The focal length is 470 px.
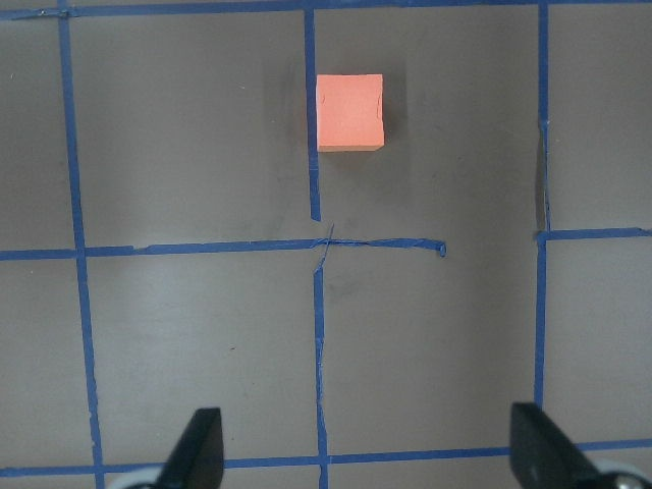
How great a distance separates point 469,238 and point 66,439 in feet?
1.584

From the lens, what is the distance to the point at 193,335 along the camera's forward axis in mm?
501

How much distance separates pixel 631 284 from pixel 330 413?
0.352m

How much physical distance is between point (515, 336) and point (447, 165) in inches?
7.82

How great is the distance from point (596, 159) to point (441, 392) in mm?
295

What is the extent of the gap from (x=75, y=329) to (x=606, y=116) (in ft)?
1.955

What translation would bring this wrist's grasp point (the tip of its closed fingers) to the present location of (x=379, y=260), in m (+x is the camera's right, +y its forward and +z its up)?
(0.043, 0.337, 0.043)

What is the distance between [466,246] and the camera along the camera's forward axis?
49.8cm

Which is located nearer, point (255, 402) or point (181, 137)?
point (181, 137)

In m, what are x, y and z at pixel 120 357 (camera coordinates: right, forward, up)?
(-0.219, 0.502, -0.118)

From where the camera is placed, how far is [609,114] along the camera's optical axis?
1.595 ft

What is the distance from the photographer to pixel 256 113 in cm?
47.8

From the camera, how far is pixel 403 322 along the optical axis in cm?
50.5

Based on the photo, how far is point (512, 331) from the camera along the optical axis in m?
0.509

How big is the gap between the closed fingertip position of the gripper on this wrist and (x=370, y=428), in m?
0.385

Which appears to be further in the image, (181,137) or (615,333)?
(615,333)

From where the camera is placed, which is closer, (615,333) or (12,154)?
(12,154)

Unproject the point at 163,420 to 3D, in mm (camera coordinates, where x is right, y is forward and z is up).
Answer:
(-177, 510, -188)

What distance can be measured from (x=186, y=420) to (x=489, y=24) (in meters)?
0.518

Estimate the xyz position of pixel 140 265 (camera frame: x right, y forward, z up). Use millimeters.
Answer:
(-195, 492, -20)

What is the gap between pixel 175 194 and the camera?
485 mm

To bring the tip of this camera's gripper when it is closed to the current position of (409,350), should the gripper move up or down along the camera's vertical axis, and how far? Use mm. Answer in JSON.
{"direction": "down", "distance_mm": 55}

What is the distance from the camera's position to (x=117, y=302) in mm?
495

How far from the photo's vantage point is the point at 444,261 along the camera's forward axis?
1.636 ft

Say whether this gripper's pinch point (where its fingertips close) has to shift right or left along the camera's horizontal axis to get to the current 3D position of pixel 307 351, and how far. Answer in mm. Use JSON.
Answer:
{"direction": "left", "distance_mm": 34}
